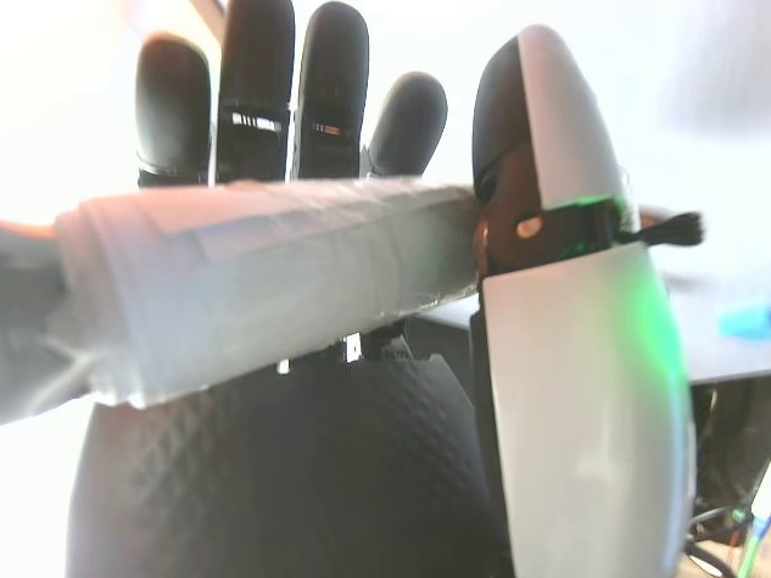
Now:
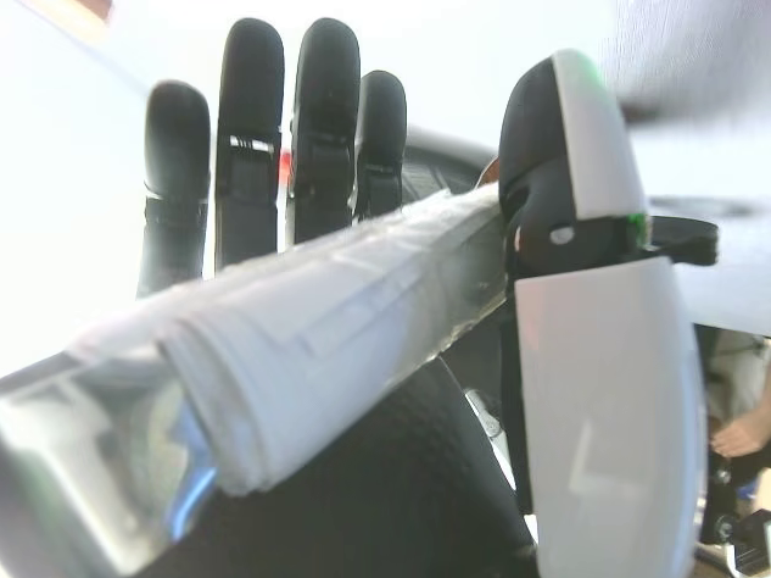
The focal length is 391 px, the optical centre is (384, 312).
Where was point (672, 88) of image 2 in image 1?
[671, 213]
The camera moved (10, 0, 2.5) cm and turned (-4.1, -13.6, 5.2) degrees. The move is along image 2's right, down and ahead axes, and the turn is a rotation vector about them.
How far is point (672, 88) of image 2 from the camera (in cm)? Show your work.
Match in image 1: (671, 213)
Lens distortion: too large to triangulate
Estimated depth ≈ 15.9 cm
